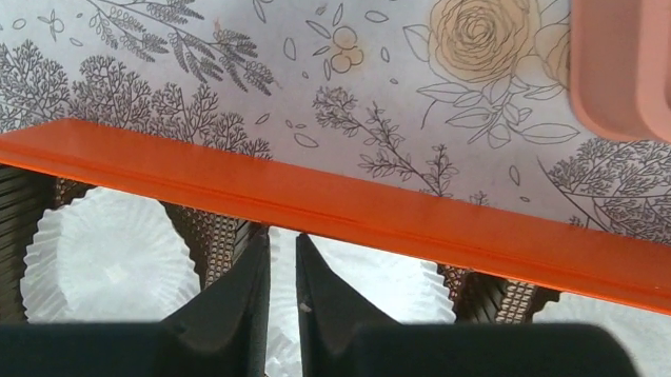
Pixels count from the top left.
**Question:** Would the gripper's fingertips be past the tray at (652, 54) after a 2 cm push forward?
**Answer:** no

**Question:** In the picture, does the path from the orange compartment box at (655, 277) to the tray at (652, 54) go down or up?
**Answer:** up

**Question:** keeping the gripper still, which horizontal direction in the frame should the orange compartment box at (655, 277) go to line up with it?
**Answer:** left

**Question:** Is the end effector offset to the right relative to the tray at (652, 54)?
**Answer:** no

